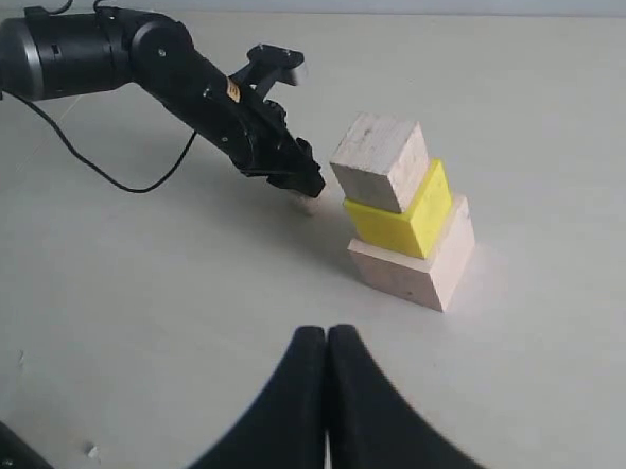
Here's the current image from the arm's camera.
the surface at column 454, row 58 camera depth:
65.5cm
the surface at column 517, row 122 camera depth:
57.0cm
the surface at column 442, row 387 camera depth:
45.1cm
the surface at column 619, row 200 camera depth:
48.4cm
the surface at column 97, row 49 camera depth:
39.3cm
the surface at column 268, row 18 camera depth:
84.9cm
